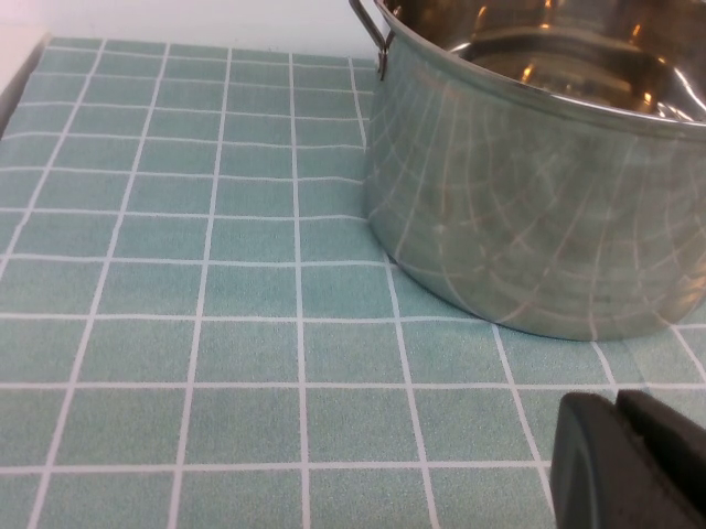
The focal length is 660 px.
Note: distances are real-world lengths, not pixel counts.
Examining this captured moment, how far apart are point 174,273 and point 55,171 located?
0.12 meters

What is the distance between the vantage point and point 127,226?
0.38 meters

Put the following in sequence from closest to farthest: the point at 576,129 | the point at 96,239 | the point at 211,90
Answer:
the point at 576,129 → the point at 96,239 → the point at 211,90

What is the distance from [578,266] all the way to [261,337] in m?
0.15

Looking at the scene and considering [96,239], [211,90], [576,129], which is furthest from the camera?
[211,90]

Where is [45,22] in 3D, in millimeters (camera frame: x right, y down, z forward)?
(-257, -213, 569)

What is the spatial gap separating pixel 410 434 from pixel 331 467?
4.0 centimetres

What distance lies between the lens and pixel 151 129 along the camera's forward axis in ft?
1.54

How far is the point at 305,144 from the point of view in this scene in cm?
47.6

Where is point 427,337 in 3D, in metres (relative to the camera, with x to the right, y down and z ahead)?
(0.040, 0.033, 0.340)

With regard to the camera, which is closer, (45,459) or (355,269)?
(45,459)

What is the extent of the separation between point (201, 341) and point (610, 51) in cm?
33.0

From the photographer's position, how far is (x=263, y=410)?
0.29m

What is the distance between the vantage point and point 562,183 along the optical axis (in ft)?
0.92

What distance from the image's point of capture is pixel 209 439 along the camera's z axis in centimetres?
28.1

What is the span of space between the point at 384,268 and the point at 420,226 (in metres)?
0.04

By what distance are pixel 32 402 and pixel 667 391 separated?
0.964 feet

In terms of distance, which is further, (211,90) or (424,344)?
(211,90)

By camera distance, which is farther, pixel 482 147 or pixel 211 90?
pixel 211 90

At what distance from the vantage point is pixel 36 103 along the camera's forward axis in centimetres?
47.9

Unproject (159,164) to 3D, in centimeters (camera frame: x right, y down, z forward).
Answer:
(-12.3, -7.1, 43.5)

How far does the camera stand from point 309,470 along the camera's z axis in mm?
275

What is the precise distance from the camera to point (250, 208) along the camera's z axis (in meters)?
0.41
